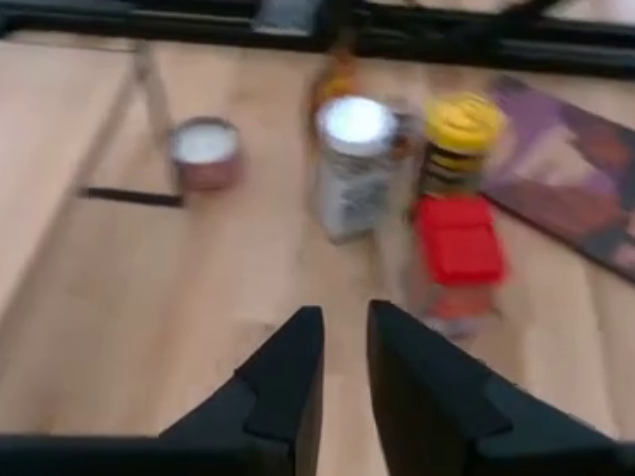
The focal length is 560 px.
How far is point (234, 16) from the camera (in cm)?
60.8
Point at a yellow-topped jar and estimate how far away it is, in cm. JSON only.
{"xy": [463, 125], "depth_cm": 35.7}
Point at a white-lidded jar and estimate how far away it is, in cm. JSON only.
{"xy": [357, 123], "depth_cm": 36.0}
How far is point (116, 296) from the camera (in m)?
0.41
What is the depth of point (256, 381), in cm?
7.2
